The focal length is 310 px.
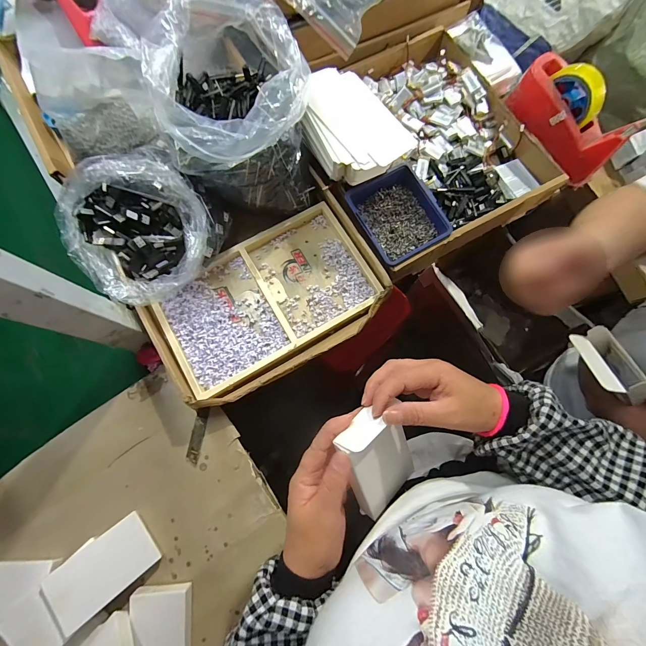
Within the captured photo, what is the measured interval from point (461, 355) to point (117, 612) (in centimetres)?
101.9

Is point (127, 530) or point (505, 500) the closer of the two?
point (505, 500)

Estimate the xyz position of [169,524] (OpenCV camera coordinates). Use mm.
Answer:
(-218, 287, 446)

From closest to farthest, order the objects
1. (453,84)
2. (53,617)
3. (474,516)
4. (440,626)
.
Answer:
(440,626)
(474,516)
(53,617)
(453,84)

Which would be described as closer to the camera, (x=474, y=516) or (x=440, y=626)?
(x=440, y=626)

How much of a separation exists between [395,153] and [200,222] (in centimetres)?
29.3

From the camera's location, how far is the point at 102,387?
0.508 meters

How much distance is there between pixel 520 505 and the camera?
20.3 centimetres

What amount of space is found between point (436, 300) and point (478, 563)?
92.2 centimetres

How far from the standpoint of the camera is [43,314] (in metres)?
0.304

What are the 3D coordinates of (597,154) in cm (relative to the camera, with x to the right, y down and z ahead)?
(43.8, -26.9, 49.8)

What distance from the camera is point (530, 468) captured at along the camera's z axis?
276 millimetres

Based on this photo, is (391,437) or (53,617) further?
(53,617)

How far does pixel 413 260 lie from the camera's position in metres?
0.476

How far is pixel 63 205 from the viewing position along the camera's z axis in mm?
409

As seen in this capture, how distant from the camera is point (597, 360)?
33.8 centimetres

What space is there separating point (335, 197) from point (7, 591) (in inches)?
27.47

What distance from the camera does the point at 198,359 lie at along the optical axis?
0.469 metres

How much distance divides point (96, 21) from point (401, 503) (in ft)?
2.905

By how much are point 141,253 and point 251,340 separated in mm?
215

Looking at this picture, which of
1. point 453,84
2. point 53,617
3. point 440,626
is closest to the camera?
point 440,626

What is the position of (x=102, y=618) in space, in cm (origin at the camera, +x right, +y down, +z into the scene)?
(-28.4, 38.0, 40.2)

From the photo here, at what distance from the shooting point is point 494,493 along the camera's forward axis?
0.740 feet
